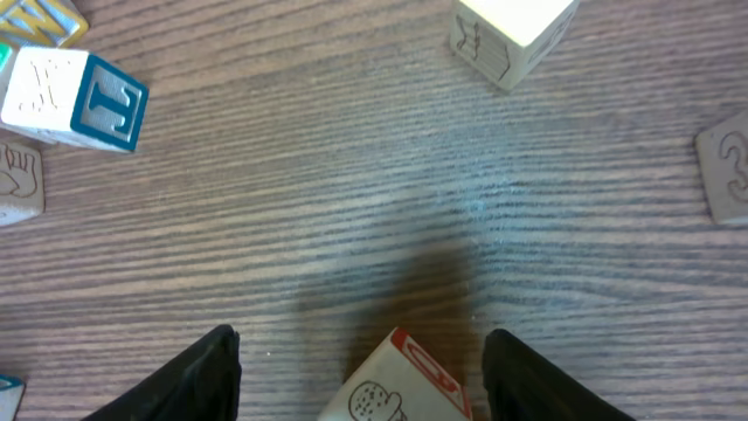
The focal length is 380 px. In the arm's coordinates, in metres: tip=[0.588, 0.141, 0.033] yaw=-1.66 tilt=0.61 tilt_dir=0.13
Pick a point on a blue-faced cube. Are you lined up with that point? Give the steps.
Blue-faced cube: pixel (76, 99)
Going straight down, the gripper lands at: (374, 342)
Error right in the picture ≈ -0.107 m
Error up in the picture ≈ 0.079 m
Picture right, in the arm's axes = (cos(yaw), sin(yaw)) = (cos(-1.66), sin(-1.66)) = (-0.089, -0.996)
Picture up, in the arm's axes = (-sin(yaw), cos(yaw)) = (0.996, -0.089)
Move = error right * picture right + error up * picture up = -0.107 * (-0.089, -0.996) + 0.079 * (0.996, -0.089) = (0.088, 0.100) m
Goal = tip + move = (0.588, 0.141) + (0.088, 0.100) = (0.676, 0.241) m
Length of the move = sqrt(0.088^2 + 0.100^2) = 0.133 m
Lined up (within 0.02 m)? 0.133 >= 0.02, so no
